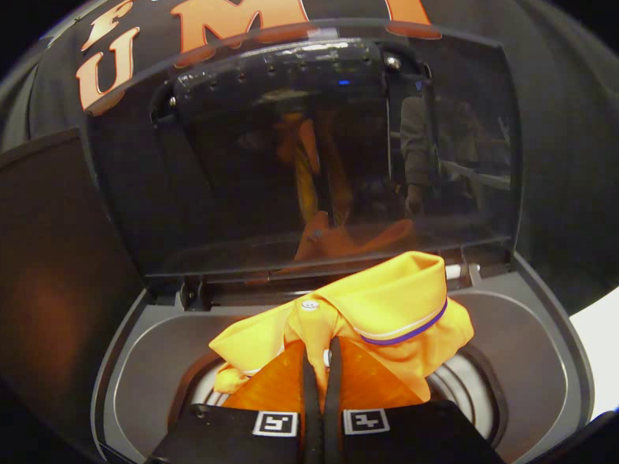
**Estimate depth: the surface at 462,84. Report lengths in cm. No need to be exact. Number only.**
17

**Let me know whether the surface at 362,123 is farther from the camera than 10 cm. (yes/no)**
Yes.

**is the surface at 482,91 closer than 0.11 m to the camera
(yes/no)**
No.

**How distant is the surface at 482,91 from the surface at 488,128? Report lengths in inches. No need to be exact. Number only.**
2

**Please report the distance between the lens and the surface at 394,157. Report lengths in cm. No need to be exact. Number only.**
22

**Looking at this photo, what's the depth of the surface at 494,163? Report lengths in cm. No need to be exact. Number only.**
21

